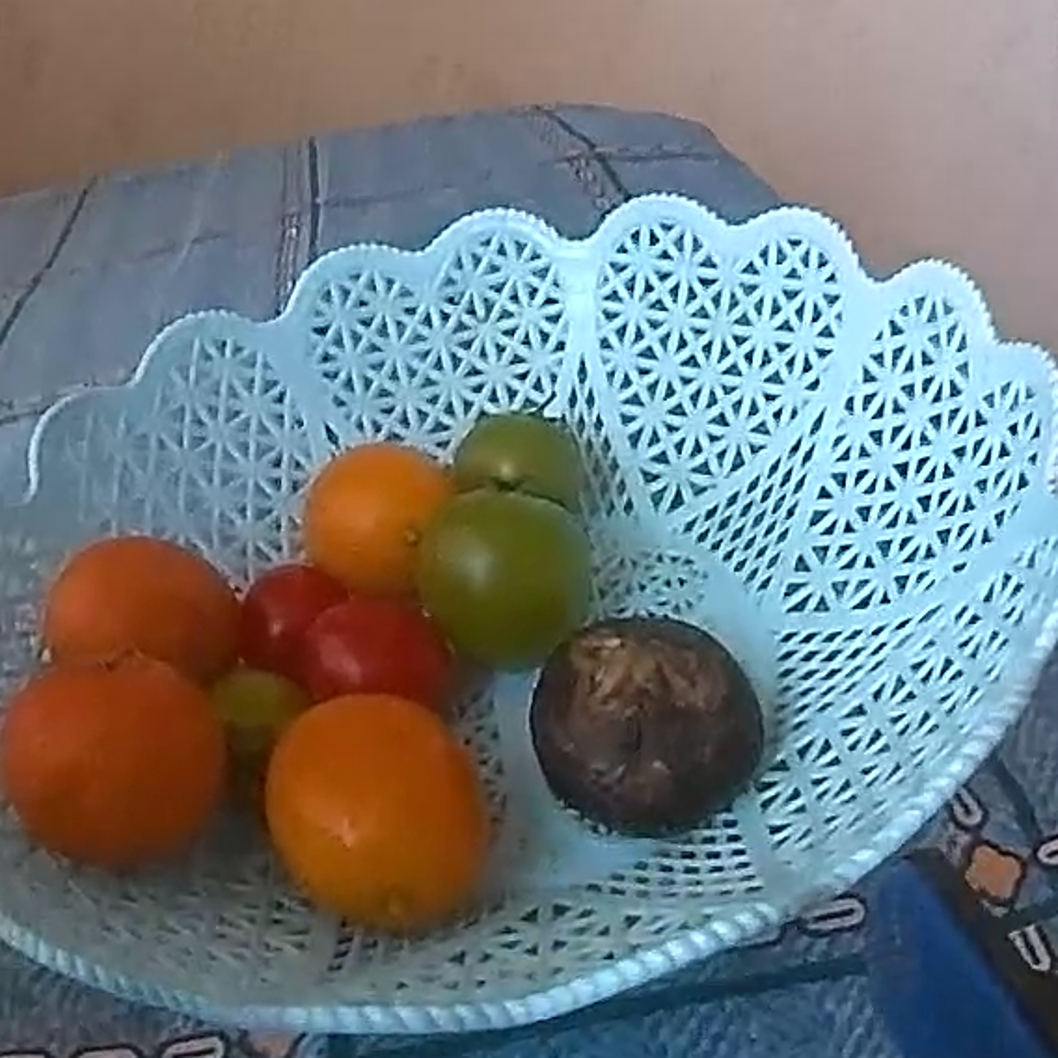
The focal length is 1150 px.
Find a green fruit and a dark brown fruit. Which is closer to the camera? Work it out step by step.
Green fruit: pixel (507, 572), depth ≈ 21.9 cm
Dark brown fruit: pixel (643, 706), depth ≈ 18.5 cm
Comparison: 18.5 < 21.9
Closer to the camera: dark brown fruit
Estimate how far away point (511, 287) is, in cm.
28.5
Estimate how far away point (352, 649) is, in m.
0.214
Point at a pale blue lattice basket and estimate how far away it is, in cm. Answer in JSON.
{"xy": [818, 455], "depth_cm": 23.3}
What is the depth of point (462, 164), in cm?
50.3
